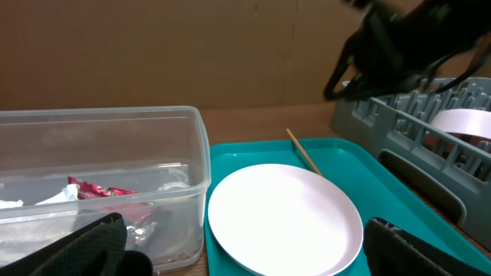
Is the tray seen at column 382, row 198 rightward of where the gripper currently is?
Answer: yep
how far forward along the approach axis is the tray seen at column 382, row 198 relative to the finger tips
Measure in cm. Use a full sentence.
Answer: The gripper's remaining advance to be level with the tray seen at column 382, row 198 is 22.0cm.
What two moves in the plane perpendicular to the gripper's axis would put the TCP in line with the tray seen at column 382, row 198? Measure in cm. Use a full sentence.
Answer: Aligning the claw with the tray seen at column 382, row 198 in gripper coordinates takes 20.2cm right and 16.9cm down.
